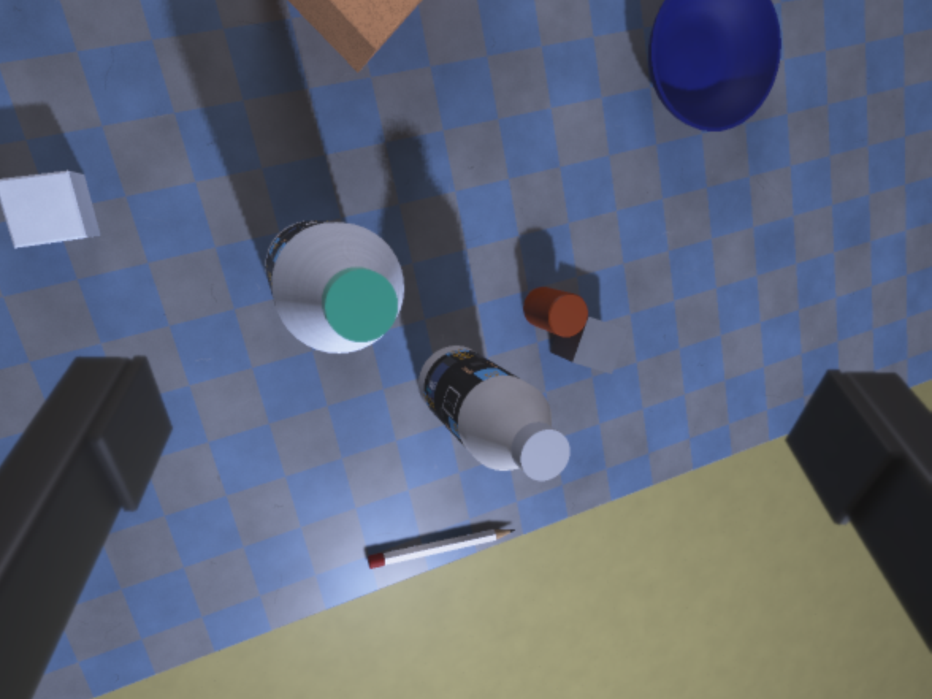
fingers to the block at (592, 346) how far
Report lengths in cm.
Close to 39.0 centimeters.
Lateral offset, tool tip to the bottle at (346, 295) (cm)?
4.2 centimeters to the left or so.
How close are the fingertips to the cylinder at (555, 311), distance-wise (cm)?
36.0 centimeters, roughly.
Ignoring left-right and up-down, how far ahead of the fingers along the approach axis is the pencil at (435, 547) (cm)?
Around 20.4 centimeters forward.
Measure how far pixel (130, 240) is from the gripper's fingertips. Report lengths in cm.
My estimate: 37.1 centimeters.
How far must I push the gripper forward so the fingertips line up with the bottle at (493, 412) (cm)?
Still 18.0 centimeters.
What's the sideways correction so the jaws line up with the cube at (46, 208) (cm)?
Best guess: 23.0 centimeters to the left.
